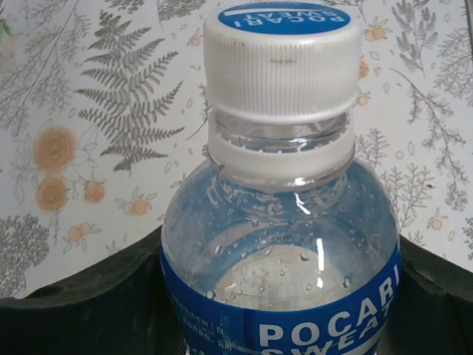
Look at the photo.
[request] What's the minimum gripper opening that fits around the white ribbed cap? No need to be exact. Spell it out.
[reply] Three centimetres
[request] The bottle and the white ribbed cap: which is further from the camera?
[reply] The bottle
